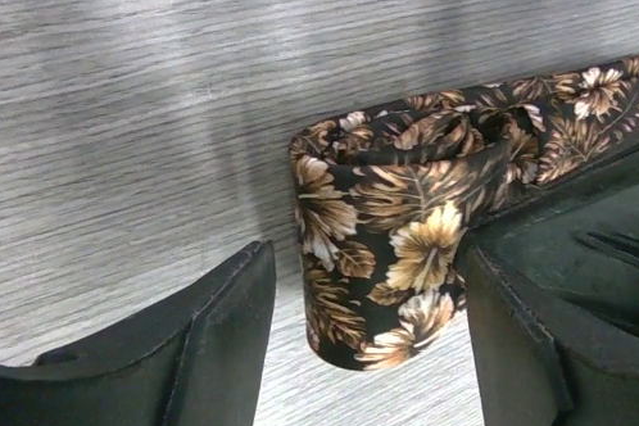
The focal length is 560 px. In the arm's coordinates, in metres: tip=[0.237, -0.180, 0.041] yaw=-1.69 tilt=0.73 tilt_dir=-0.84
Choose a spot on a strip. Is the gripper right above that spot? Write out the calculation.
Strip: pixel (424, 161)
Going straight down, the gripper lands at: (368, 253)
Error right in the image: about 0.010 m
Error up in the image: about 0.027 m
Image right, in the arm's axes = (cos(yaw), sin(yaw)) = (cos(-1.69), sin(-1.69)) = (-0.119, -0.993)
Image up, in the arm's axes = (-sin(yaw), cos(yaw)) = (0.993, -0.119)
Move = error right * image right + error up * image up = 0.010 * (-0.119, -0.993) + 0.027 * (0.993, -0.119) = (0.026, -0.013) m
Goal = tip + move = (0.237, -0.180) + (0.026, -0.013) = (0.263, -0.193) m
Distance to move = sqrt(0.026^2 + (-0.013)^2) = 0.029 m
Lined up (within 0.02 m)? 0.029 >= 0.02, so no
